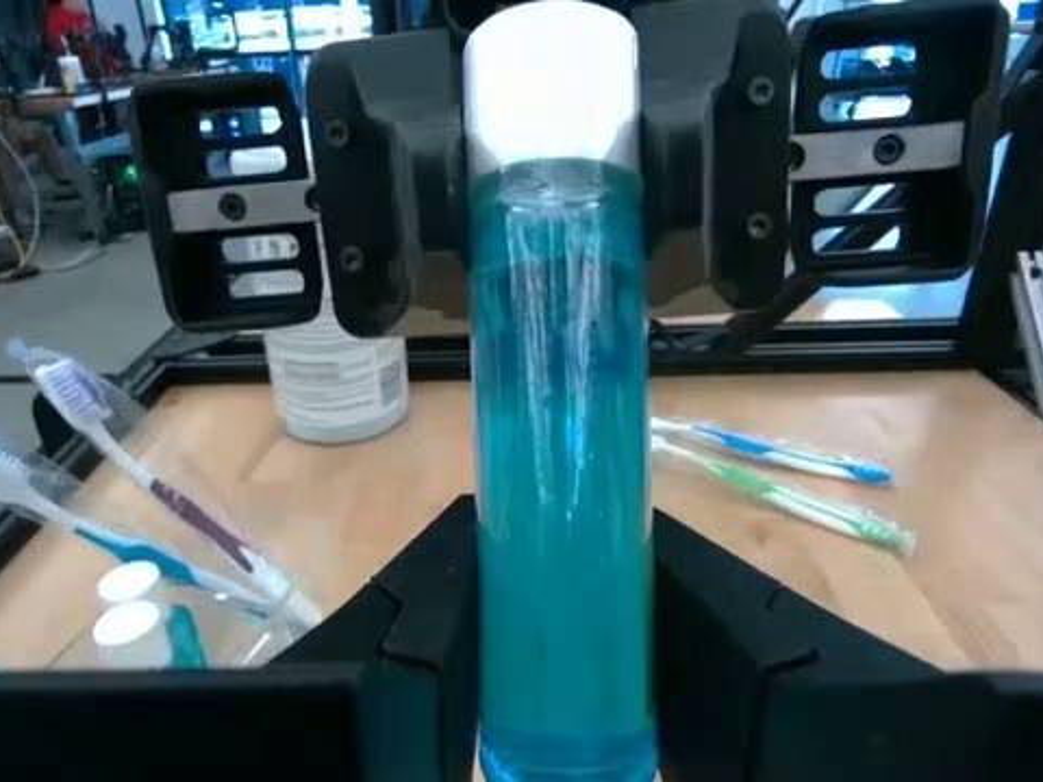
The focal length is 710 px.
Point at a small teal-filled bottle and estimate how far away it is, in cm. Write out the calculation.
Location: (563, 437)
Endpoints: (474, 393), (646, 389)
Size in pixels = sqrt((646 - 474)^2 + (393 - 389)^2) = 172 px
Real size: about 1.9 cm
Depth = focal length * real size / size in pixels = 710 * 1.9 / 172 = 7.8 cm
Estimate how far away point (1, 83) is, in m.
3.760
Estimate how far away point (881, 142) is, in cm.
14.9
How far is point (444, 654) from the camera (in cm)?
6.3
